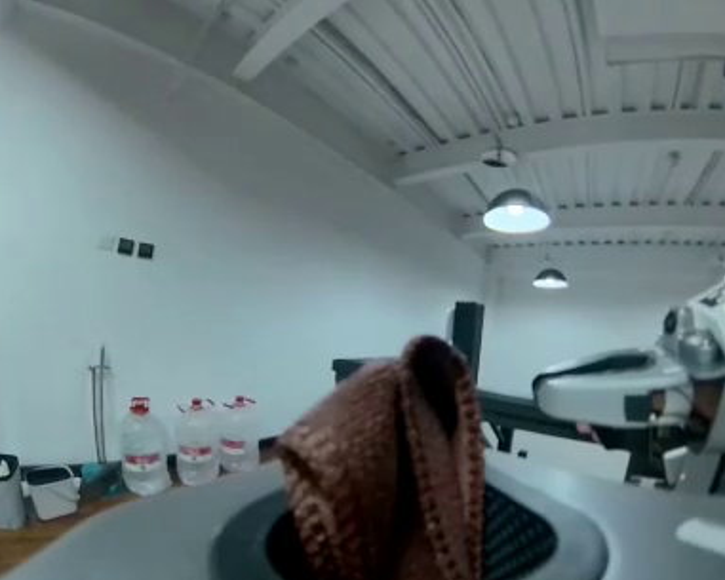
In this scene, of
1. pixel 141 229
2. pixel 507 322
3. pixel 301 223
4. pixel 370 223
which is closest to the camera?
pixel 141 229

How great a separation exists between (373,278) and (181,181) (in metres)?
1.750

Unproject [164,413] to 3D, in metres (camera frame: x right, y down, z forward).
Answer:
(-1.160, 0.694, 1.425)

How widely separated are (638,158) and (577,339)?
108.54 inches

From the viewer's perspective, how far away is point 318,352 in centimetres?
224.5

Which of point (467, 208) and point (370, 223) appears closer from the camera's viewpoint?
point (370, 223)

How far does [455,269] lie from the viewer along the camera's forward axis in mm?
3880

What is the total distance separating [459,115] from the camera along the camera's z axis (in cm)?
202.7

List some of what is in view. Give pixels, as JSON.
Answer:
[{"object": "cloth", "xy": [406, 499]}]

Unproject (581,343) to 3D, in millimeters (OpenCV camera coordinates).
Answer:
(3260, 773, 3531)

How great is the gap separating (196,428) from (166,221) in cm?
118.0

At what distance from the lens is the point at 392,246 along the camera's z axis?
2.885 metres

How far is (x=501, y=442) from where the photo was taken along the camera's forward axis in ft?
7.155

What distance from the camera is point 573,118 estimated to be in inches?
64.94

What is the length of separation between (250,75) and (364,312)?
2.045m

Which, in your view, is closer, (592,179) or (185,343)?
(185,343)

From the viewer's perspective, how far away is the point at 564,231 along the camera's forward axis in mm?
3129

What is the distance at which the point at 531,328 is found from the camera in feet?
13.326
